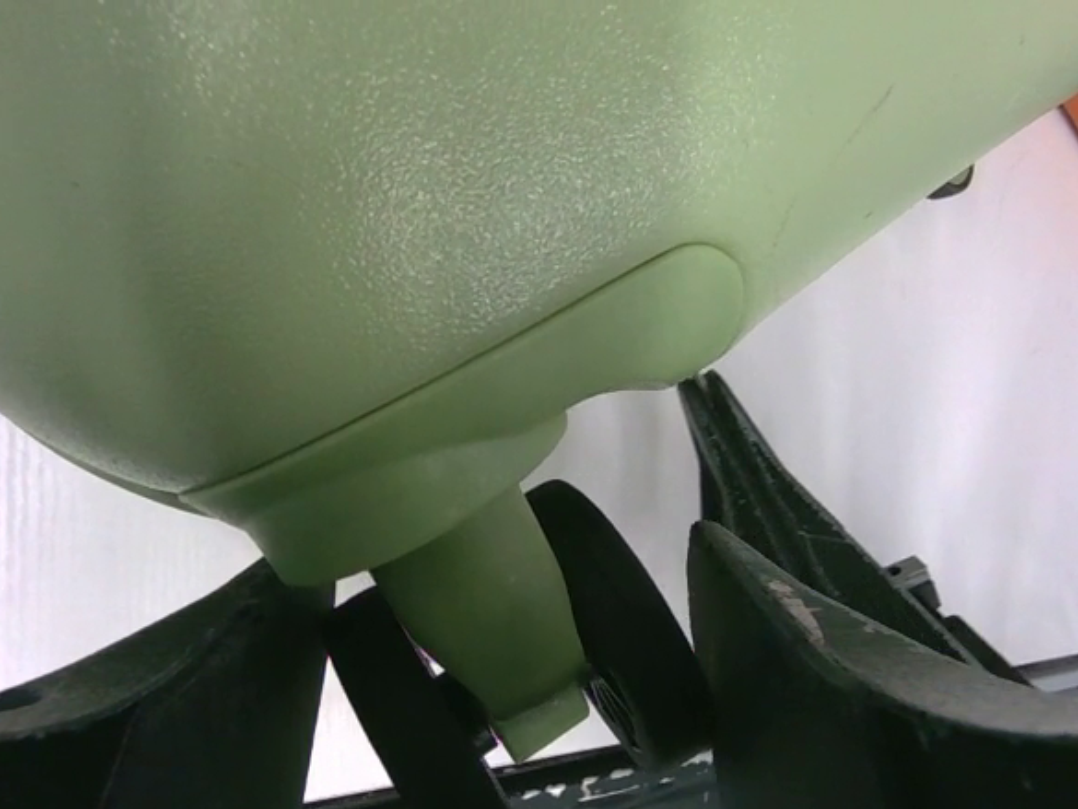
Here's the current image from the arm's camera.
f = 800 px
In real life, the caster wheel at x=649, y=691 is about 4 centimetres long.
The caster wheel at x=649, y=691 is at a depth of 11 centimetres.
